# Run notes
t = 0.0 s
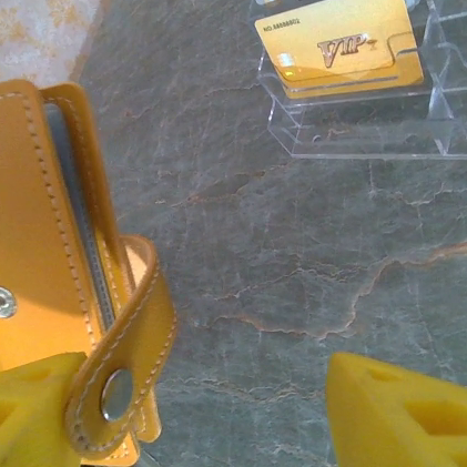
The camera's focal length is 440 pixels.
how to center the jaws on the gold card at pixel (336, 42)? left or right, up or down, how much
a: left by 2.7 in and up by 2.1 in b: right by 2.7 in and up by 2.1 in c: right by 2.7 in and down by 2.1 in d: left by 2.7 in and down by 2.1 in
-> b: right by 2.7 in and up by 2.1 in
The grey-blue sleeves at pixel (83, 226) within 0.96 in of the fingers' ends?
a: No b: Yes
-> a: No
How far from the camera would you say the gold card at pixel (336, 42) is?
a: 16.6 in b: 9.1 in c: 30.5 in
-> b: 9.1 in
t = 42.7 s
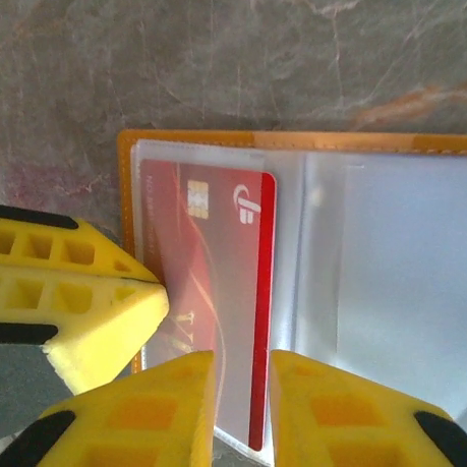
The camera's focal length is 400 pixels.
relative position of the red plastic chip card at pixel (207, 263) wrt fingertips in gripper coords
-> Left by 0.4 in, up by 0.3 in and forward by 1.4 in.
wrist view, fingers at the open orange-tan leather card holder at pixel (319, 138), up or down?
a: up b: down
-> a: up
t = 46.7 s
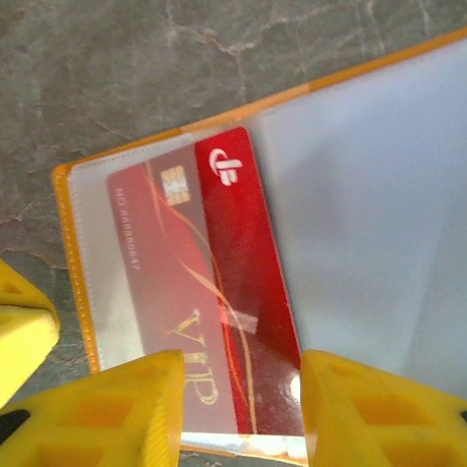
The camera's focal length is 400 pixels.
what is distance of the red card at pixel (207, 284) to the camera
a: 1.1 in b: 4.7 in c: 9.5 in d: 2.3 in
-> b: 4.7 in
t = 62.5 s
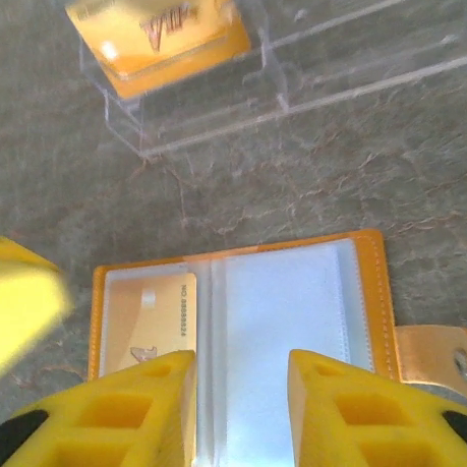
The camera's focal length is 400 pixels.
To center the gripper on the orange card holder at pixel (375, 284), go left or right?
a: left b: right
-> b: right
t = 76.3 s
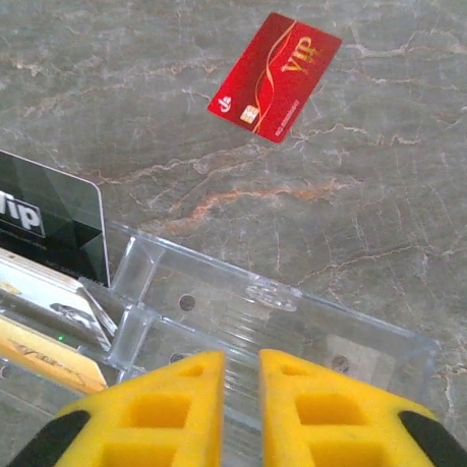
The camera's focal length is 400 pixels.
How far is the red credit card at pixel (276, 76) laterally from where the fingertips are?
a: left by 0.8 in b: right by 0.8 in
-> b: right by 0.8 in
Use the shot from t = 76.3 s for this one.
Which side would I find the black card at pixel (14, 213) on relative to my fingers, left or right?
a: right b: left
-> b: left
